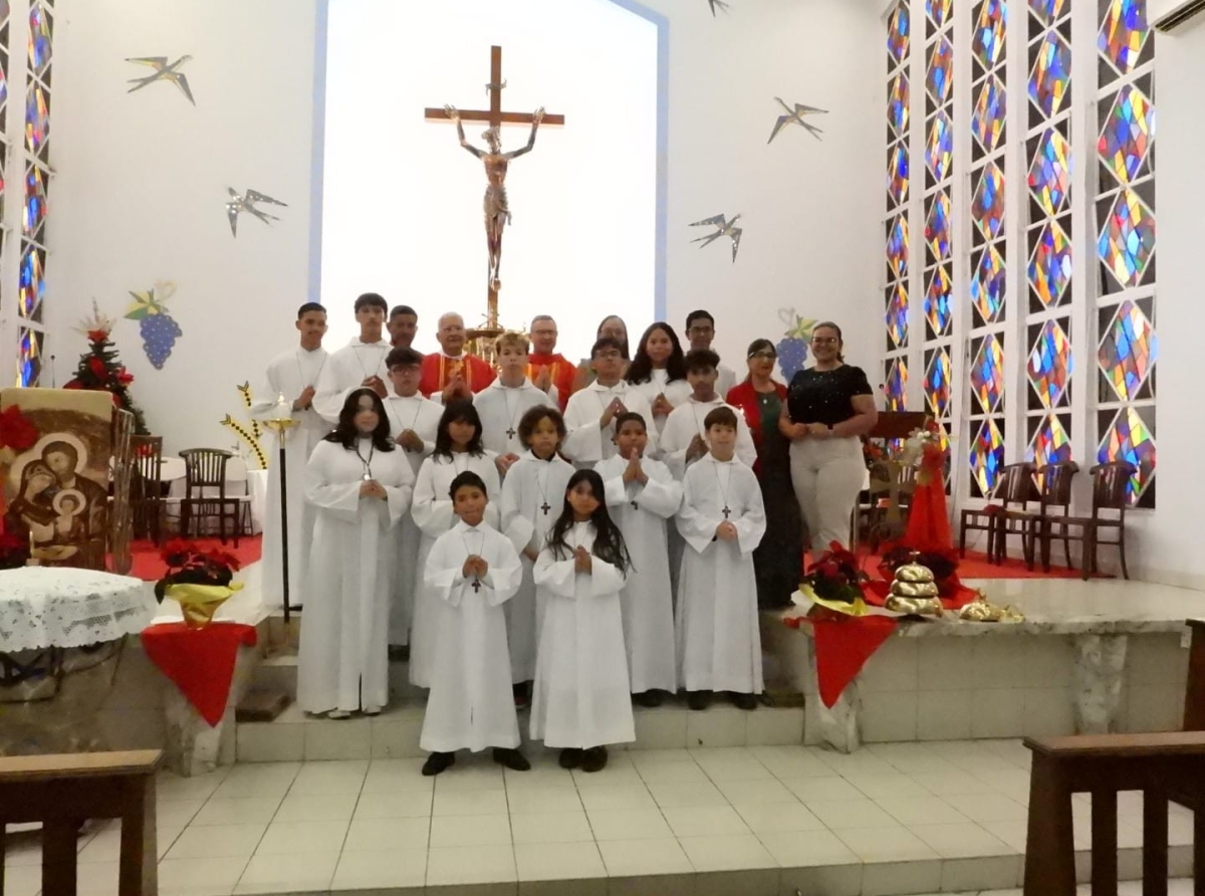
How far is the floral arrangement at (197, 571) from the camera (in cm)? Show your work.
Endpoints: (155, 584), (240, 566)
Actual span ≈ 38.8 cm
Span in pixels = √((240 − 155)² + (584 − 566)²) = 87 px
Focal length ≈ 940 px
Depth = focal length × actual span / span in pixels = 940 × 38.8 / 87 = 419.2 cm
